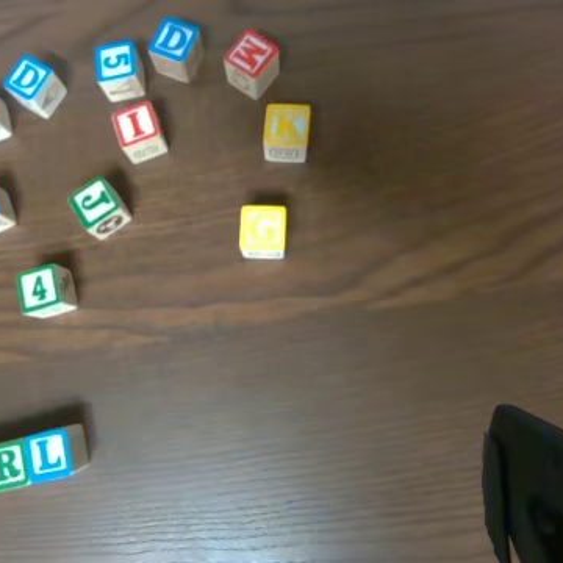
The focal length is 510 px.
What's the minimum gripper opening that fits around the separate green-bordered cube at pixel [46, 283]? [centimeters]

3.8

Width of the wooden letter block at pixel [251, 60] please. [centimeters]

3.8

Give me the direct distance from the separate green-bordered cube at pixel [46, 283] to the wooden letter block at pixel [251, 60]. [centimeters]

21.4

